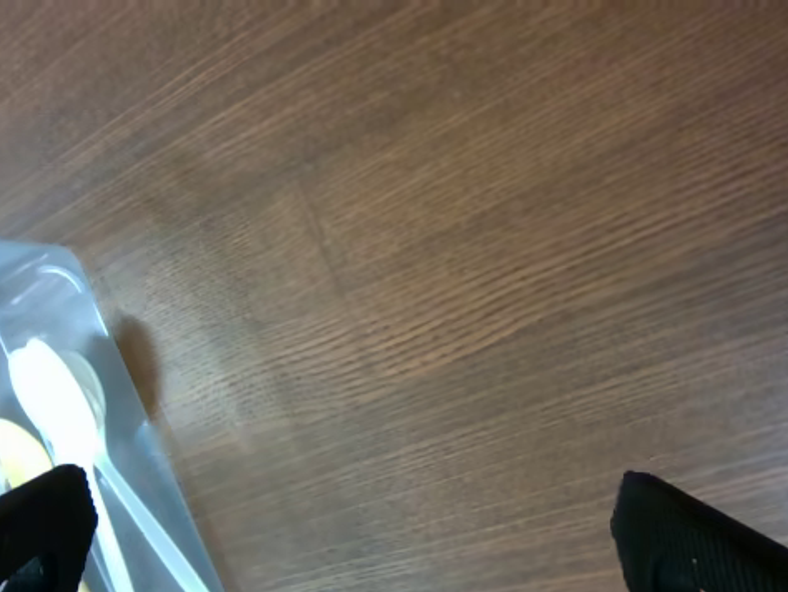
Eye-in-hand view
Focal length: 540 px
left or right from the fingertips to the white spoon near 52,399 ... left
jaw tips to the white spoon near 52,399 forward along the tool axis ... 13.9 centimetres
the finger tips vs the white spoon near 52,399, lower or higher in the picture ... lower
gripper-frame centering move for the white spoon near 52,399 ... left by 14.4 centimetres, then down by 7.9 centimetres
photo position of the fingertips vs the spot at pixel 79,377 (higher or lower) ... lower
